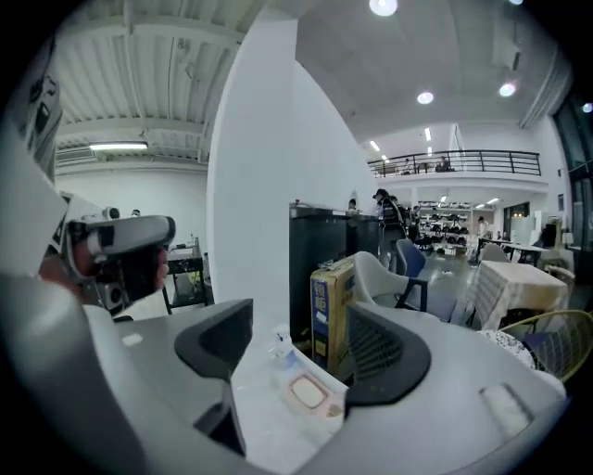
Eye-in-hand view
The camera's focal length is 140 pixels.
1. Distance of the bottle at (282, 344) from the lens in m?
It's 0.35 m away.
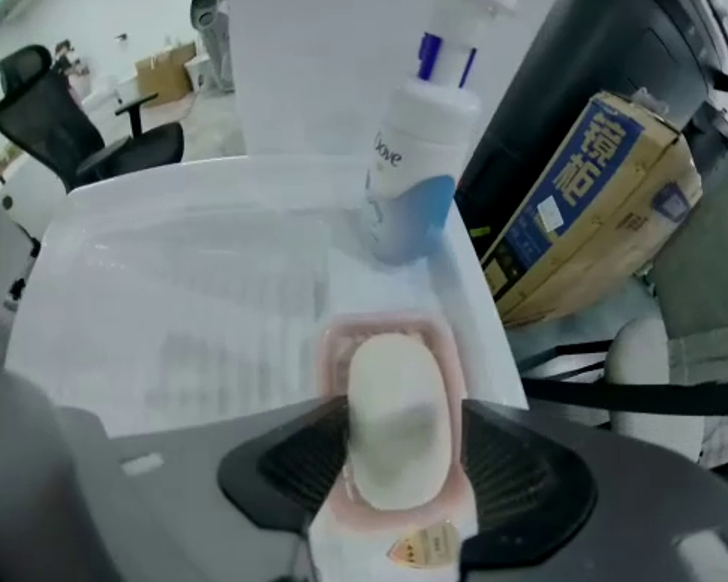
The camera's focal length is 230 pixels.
2. Distance of the pink soap dish at (441, 341) from the lens in m?
It's 0.14 m away.
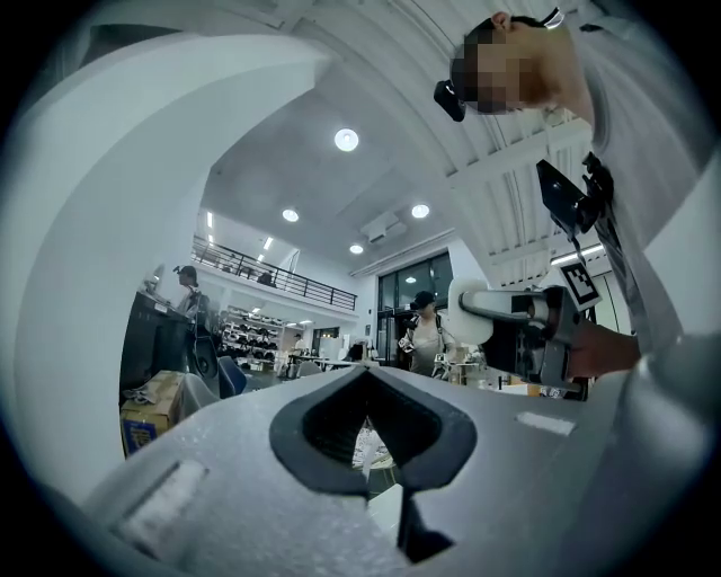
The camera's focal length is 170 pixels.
3. Distance of pixel (350, 151) from the lens in m?
It's 3.60 m away.
